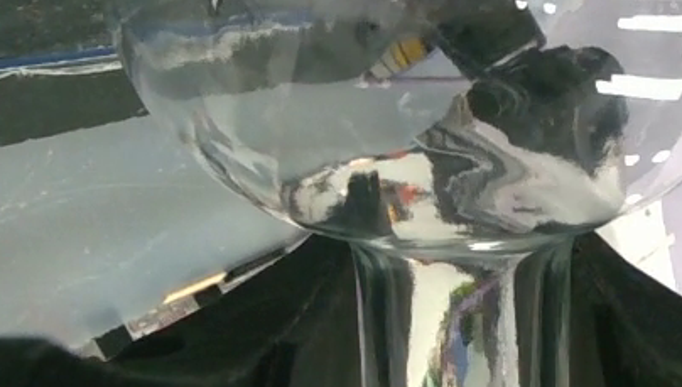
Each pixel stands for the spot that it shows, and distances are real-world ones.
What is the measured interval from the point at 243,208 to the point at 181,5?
552mm

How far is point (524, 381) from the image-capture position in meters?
0.11

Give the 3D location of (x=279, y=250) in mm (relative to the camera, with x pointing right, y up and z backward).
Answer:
(-65, -63, -864)

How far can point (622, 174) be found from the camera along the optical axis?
0.280ft

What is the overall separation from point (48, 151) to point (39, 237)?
0.338 feet

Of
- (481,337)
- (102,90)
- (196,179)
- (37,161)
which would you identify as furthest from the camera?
(196,179)

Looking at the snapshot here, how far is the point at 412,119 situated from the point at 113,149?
0.34m

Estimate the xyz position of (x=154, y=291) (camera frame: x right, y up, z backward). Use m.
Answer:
(-0.162, -0.086, -0.707)

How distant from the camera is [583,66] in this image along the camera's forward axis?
0.259ft

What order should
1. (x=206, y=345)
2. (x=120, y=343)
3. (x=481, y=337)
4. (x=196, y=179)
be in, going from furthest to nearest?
(x=120, y=343)
(x=196, y=179)
(x=481, y=337)
(x=206, y=345)

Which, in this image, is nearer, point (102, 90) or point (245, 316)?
point (245, 316)

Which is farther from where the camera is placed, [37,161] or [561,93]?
[37,161]

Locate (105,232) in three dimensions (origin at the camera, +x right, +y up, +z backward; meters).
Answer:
(-0.145, -0.023, -0.498)

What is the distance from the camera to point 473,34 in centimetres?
7.8

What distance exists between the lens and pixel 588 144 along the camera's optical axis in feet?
0.27

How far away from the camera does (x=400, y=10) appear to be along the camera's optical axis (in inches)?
3.12

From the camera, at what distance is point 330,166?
90 mm

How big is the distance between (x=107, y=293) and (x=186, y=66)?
1.861 ft

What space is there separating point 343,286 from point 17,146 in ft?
0.91

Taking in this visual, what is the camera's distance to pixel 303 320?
8.8cm

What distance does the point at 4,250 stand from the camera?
439mm
